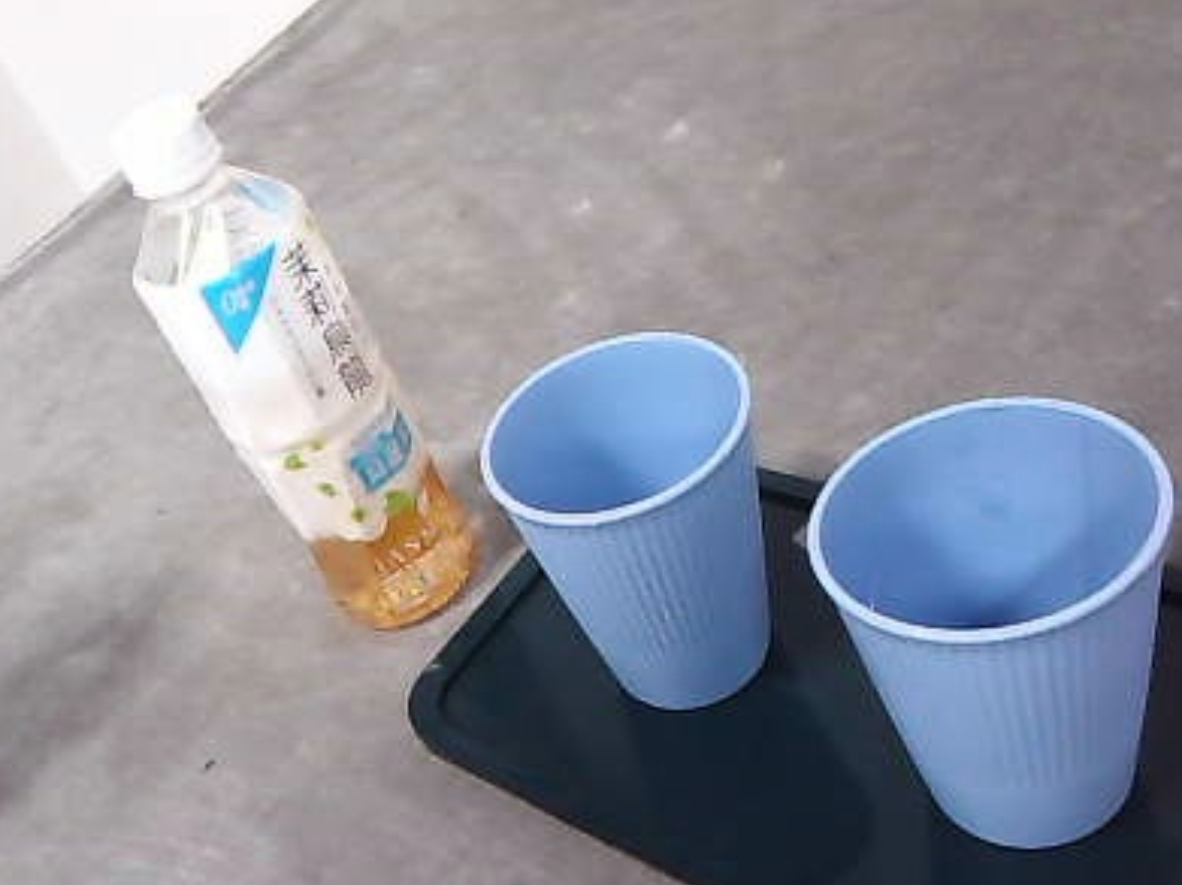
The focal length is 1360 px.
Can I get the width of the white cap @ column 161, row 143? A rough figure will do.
I'd say 3 centimetres.
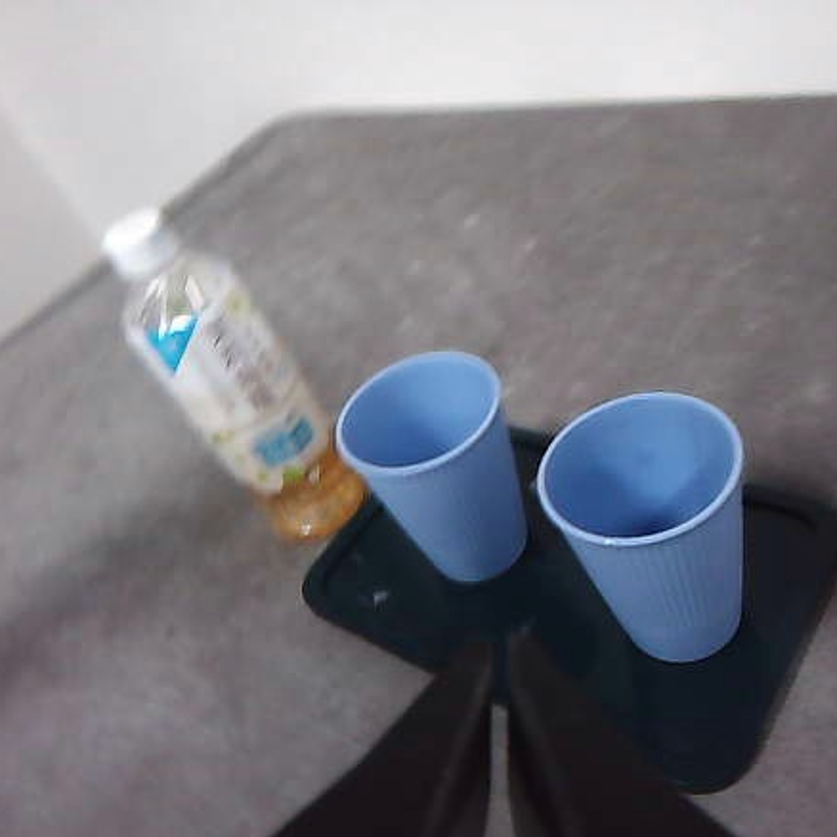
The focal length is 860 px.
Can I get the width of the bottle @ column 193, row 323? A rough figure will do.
I'd say 6 centimetres.
